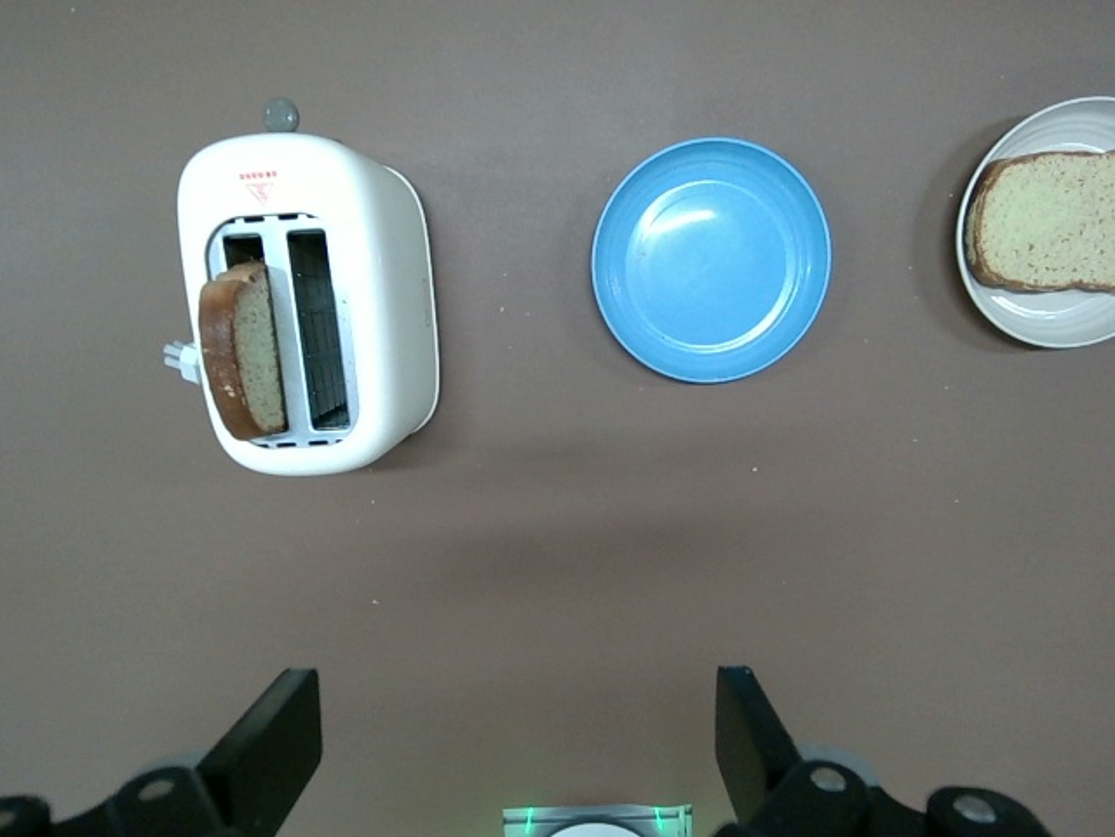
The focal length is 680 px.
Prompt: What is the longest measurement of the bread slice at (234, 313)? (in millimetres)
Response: 102

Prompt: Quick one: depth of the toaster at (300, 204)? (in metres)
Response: 0.419

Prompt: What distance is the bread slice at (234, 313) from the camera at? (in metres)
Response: 0.389

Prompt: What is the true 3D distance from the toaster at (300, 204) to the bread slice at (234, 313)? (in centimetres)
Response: 8.3

